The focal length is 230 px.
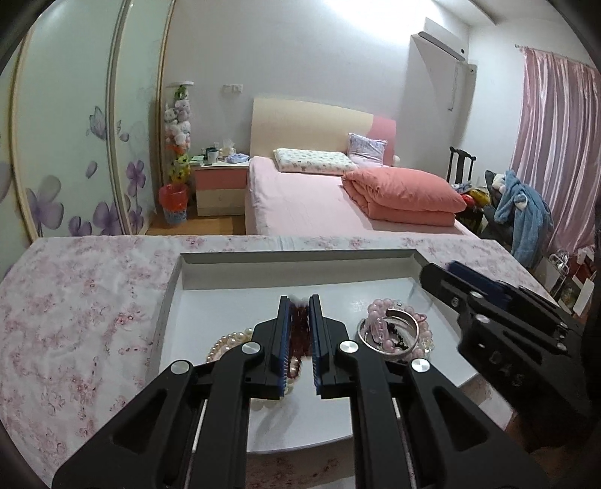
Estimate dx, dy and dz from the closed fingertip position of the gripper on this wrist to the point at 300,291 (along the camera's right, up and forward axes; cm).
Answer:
(0.1, -2.0, 13.7)

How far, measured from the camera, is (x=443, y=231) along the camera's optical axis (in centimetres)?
125.7

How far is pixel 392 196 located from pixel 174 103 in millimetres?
1865

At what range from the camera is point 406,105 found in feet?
6.736

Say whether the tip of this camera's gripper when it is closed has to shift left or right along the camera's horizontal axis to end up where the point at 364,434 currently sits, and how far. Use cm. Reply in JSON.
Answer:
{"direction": "right", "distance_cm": 1.6}

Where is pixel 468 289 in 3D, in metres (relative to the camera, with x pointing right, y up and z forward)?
(0.100, -0.026, 0.110)

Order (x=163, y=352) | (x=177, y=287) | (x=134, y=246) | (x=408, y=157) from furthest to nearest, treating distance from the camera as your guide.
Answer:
(x=408, y=157)
(x=134, y=246)
(x=177, y=287)
(x=163, y=352)

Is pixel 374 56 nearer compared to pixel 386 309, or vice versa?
pixel 386 309

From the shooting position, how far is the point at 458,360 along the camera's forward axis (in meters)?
0.193

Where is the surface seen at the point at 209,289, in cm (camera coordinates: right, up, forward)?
(-10.5, -5.2, 25.0)

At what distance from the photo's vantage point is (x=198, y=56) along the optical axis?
140.5 cm

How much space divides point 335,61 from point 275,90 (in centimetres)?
67.0

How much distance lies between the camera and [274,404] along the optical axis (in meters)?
0.152

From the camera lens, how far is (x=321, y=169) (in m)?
1.761

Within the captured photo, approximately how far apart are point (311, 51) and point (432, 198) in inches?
67.62

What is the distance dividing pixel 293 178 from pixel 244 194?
498 mm

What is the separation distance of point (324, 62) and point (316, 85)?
27.2cm

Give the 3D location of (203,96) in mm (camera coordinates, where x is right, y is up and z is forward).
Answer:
(-865, 1322, 1639)

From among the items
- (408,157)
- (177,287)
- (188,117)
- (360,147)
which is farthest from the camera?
(408,157)

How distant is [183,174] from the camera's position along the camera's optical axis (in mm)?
1765

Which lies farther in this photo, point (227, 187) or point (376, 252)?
point (227, 187)

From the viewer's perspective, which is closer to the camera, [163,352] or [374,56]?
[163,352]

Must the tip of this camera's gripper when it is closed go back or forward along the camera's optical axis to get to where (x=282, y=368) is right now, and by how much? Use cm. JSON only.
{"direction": "back", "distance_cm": 5.8}

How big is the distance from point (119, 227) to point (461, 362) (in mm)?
1727

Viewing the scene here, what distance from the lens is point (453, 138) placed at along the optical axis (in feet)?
7.807

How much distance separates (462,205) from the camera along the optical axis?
1.215 metres

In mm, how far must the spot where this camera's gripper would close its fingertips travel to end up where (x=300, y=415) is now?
101
